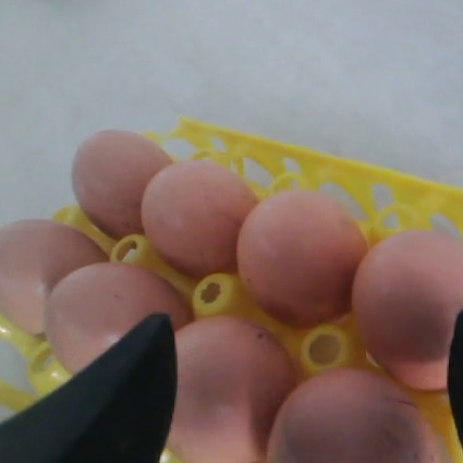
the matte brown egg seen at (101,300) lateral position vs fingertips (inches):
2.6 to the left
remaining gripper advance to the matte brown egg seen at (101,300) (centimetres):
5.1
